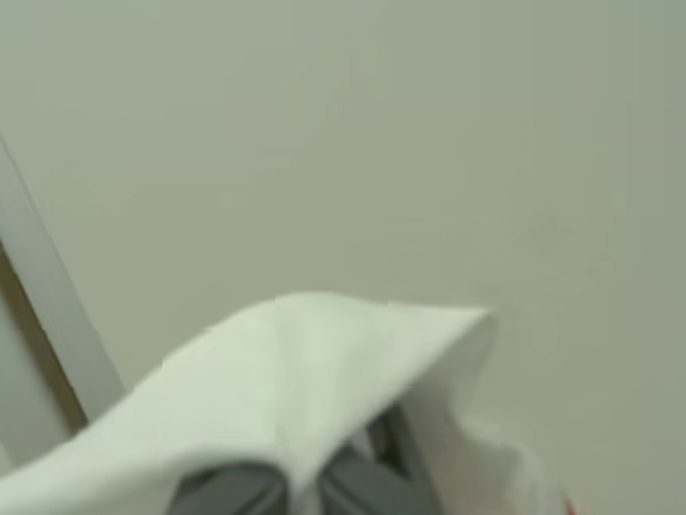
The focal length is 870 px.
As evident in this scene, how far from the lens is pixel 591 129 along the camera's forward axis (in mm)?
402

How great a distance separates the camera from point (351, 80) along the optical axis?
0.408 m

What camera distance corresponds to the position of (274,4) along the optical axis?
404 millimetres

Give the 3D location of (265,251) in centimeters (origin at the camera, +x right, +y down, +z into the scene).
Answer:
(-3.7, -0.3, 41.2)

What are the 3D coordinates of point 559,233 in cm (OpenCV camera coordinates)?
(9.8, -1.1, 40.6)

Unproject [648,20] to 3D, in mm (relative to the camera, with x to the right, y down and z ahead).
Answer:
(133, -104, 395)

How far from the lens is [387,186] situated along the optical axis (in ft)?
1.348

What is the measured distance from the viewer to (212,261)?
41.1cm

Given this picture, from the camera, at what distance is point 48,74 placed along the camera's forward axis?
1.345ft

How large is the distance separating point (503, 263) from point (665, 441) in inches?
4.27

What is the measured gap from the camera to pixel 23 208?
15.98 inches

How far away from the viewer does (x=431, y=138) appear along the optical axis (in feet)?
1.340

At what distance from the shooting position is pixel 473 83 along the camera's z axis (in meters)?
0.405

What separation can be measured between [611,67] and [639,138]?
0.034 meters
